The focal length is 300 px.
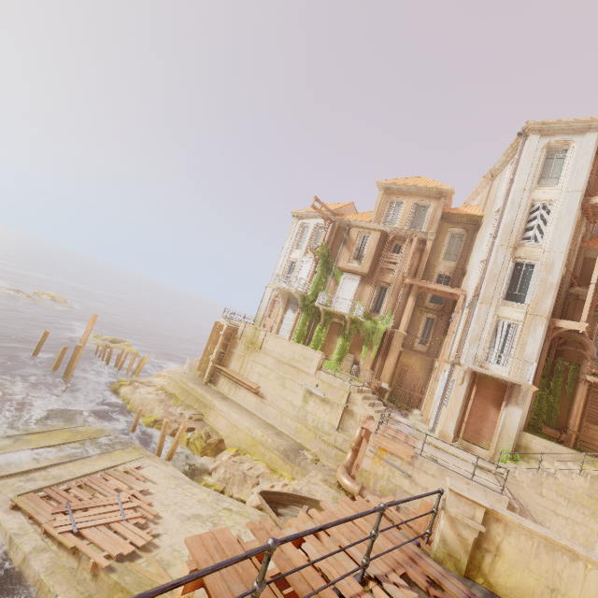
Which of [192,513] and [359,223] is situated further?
[359,223]

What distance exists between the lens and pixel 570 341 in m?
17.7

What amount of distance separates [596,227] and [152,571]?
31.8 metres

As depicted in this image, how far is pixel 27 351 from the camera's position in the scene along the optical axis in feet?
91.4

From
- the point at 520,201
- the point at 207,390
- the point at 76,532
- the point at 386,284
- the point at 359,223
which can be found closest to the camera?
the point at 76,532

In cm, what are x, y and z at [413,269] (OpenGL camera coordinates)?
(930, 239, -2430)

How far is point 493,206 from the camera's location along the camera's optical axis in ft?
73.3

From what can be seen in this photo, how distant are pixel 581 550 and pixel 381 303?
21.2 meters

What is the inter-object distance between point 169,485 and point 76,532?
476 cm

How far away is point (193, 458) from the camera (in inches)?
731

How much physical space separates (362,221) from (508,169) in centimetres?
1114

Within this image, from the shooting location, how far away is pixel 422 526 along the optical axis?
5492 mm

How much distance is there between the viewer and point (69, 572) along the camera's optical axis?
29.3ft

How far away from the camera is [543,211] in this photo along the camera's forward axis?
720 inches

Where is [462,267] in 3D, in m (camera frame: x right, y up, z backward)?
(13.28, 2.54, -24.22)

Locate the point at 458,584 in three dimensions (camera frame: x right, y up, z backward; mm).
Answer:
(2310, -4139, -4336)

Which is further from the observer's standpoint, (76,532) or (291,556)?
(76,532)

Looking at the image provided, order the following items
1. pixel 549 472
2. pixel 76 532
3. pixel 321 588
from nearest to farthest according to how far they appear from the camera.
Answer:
pixel 321 588, pixel 76 532, pixel 549 472

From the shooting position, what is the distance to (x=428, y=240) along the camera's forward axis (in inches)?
947

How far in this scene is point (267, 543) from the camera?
258 centimetres

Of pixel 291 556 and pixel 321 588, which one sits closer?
pixel 321 588

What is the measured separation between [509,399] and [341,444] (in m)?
9.54

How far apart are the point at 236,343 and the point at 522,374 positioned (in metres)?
19.0
